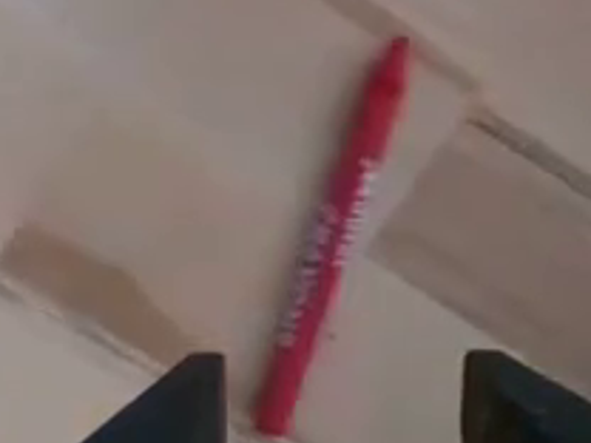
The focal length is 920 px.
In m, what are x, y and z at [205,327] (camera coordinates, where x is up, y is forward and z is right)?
(-0.023, 0.195, -0.019)

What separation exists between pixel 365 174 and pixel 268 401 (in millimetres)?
53

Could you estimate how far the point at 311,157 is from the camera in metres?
0.189

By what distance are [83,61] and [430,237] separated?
80mm

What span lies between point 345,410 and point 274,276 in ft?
0.114

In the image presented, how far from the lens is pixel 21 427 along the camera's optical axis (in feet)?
0.640

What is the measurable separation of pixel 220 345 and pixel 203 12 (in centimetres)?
6.9

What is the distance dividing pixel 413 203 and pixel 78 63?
74mm

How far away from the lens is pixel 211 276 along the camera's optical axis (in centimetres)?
19.3

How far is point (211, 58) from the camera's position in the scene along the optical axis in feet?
0.599

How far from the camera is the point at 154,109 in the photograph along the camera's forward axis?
18.3 centimetres

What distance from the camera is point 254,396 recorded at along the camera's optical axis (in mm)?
200

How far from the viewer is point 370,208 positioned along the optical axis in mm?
194

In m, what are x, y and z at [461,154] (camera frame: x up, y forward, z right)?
(0.014, 0.193, 0.034)

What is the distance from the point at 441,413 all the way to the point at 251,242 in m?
0.058

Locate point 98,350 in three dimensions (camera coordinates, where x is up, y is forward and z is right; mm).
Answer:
(-27, 193, -42)

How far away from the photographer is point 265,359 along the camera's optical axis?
0.651 feet

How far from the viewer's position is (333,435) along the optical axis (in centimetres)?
20.5
